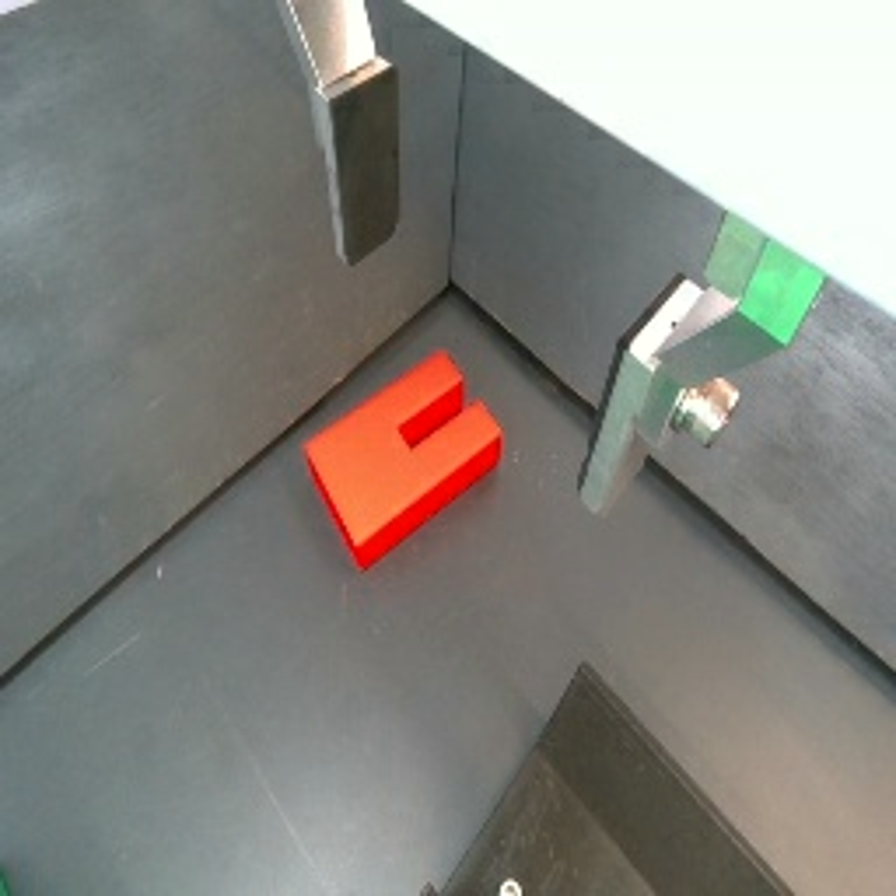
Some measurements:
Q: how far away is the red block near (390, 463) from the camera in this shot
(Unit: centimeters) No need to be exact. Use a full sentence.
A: The z-distance from the camera to the red block near (390, 463) is 32 centimeters.
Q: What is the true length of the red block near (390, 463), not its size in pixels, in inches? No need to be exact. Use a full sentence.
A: The physical length of the red block near (390, 463) comes to roughly 4 inches.
